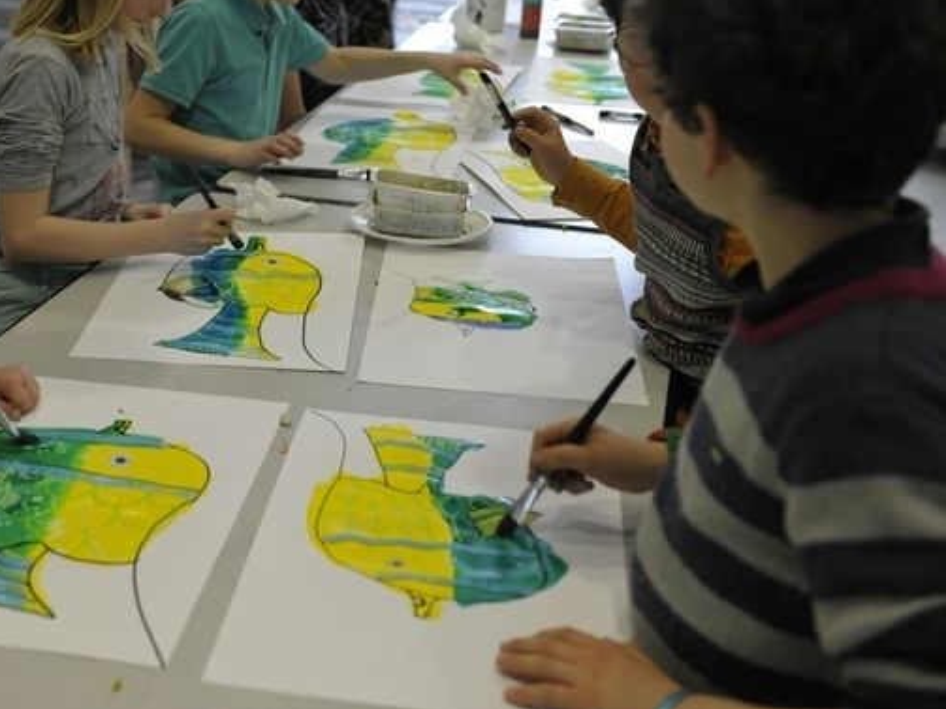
**How do the boy in turquoise polo shirt at pixel (254, 36) and the white paper sheet at pixel (63, 578) compare, which is closer to the camera?**
The white paper sheet

**The girl with long blonde hair and the paintbrush at pixel (570, 439): which one is nearer to the camera?**
The paintbrush

**depth of the crumpled tissue paper at pixel (268, 204)**
8.1 feet

